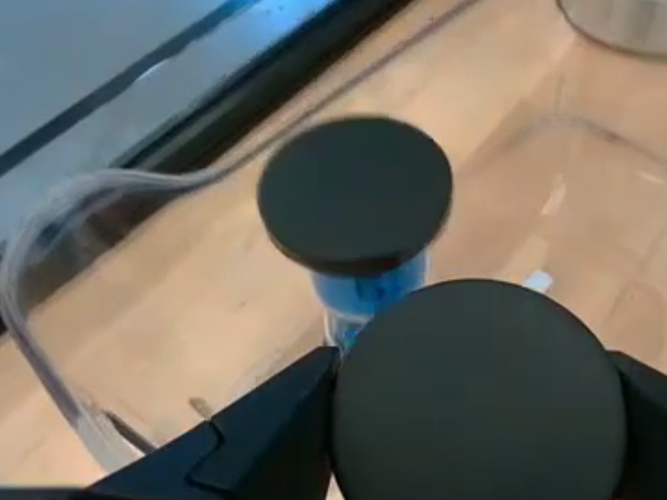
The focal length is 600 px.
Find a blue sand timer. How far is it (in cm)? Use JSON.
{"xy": [358, 210], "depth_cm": 13.6}
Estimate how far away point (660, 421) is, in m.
0.081
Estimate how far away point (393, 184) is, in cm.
14.1
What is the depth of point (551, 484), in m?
0.085
